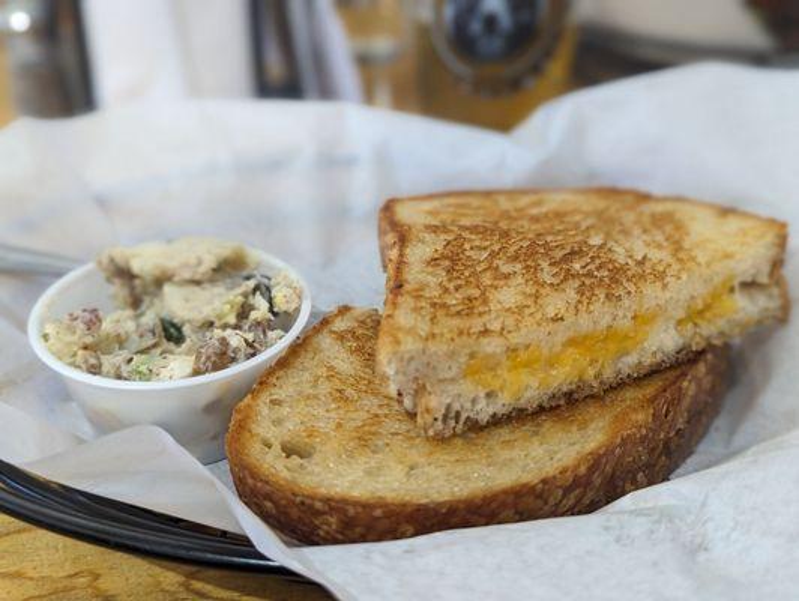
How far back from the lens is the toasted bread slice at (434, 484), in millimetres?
about 342 mm

